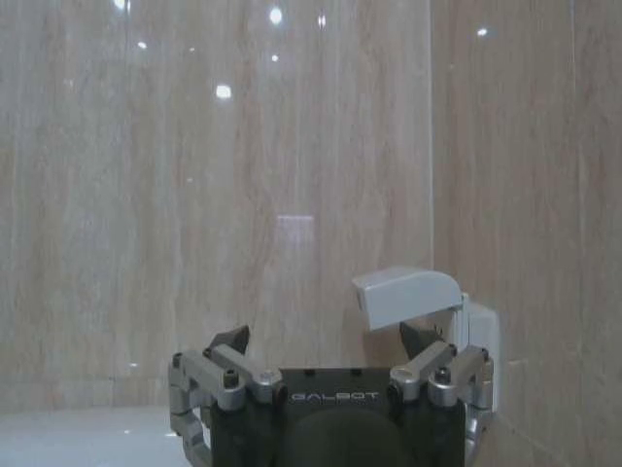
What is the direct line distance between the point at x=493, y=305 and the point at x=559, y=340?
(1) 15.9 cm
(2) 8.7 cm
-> (2)
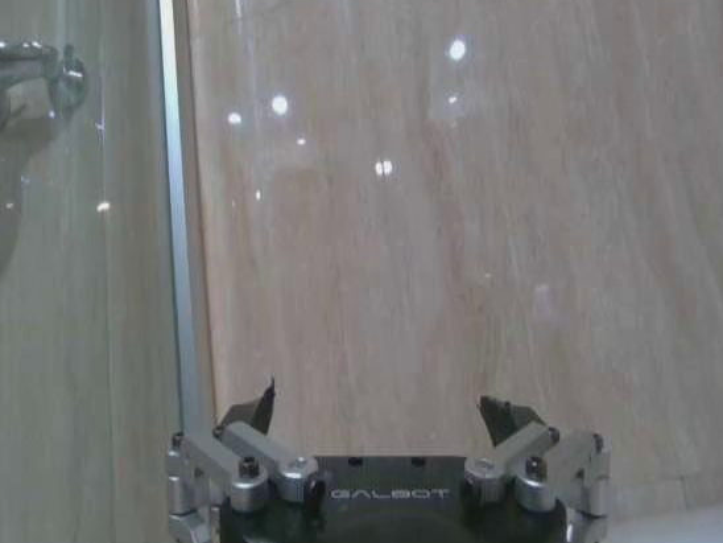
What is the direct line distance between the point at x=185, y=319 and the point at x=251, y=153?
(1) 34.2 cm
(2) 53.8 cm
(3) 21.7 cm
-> (3)
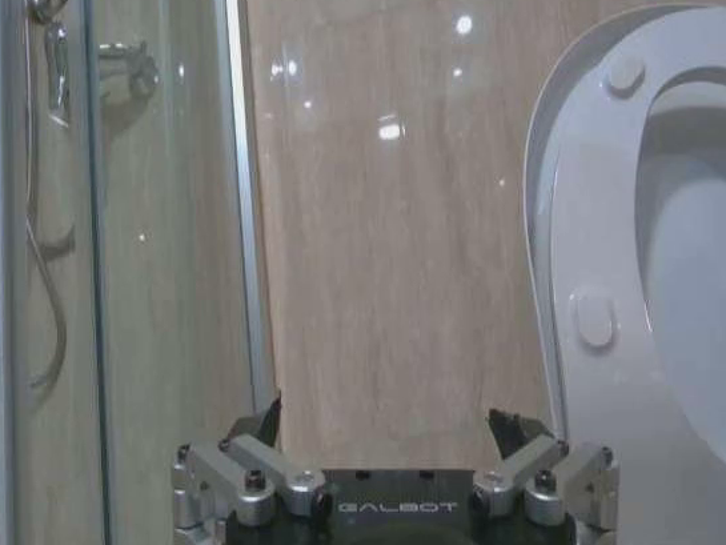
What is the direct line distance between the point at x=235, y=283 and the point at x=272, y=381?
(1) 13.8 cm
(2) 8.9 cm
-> (1)
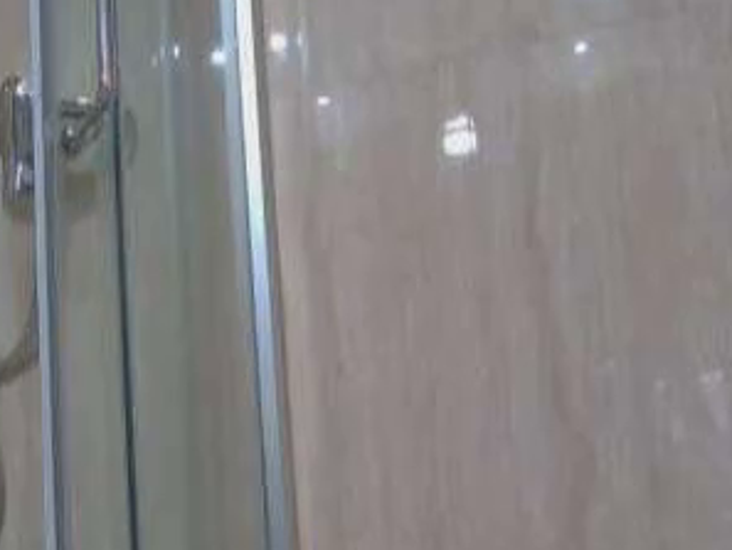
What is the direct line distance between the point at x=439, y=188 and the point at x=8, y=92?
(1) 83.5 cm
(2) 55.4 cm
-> (2)
